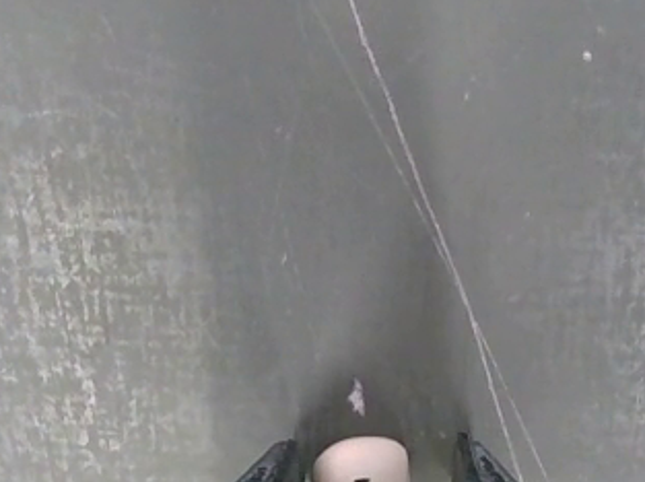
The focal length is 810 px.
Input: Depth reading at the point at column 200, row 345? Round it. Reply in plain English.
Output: I'd estimate 6 inches.
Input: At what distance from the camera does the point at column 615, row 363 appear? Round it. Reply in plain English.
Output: That's 5 inches.
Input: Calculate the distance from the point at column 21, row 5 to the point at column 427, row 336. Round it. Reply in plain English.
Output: Estimated: 3 inches.
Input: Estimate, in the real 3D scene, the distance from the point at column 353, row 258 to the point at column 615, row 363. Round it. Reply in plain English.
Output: Straight line: 2 inches.
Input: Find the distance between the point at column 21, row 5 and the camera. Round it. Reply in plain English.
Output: 5 inches from the camera.
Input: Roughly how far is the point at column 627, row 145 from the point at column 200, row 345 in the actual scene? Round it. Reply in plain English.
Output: About 3 inches.
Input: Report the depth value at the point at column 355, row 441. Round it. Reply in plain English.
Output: Roughly 6 inches from the viewpoint.
